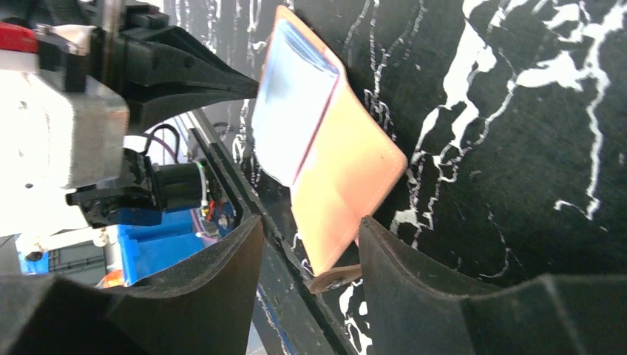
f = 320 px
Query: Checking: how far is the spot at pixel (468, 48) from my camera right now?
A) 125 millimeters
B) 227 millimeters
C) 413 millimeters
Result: A) 125 millimeters
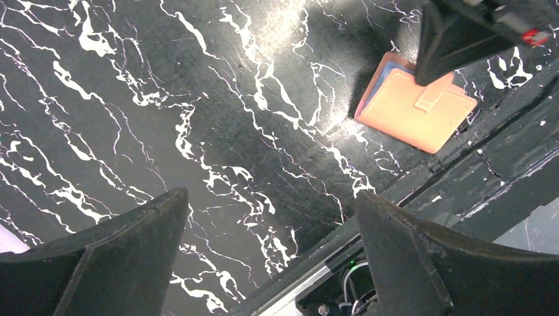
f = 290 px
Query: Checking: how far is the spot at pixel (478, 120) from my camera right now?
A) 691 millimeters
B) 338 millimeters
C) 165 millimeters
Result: B) 338 millimeters
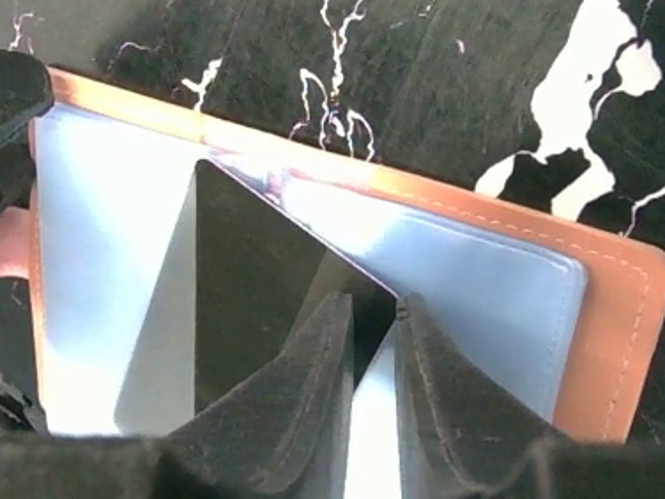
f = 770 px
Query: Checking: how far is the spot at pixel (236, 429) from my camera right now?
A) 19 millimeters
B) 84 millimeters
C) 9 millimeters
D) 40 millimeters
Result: B) 84 millimeters
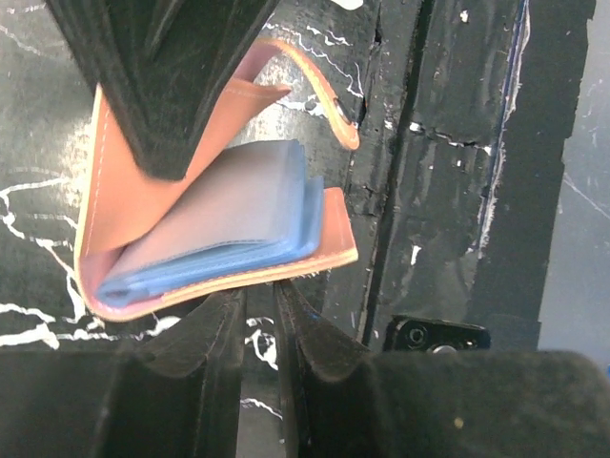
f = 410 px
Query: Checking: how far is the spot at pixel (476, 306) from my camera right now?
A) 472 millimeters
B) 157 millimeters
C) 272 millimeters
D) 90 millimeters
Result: C) 272 millimeters
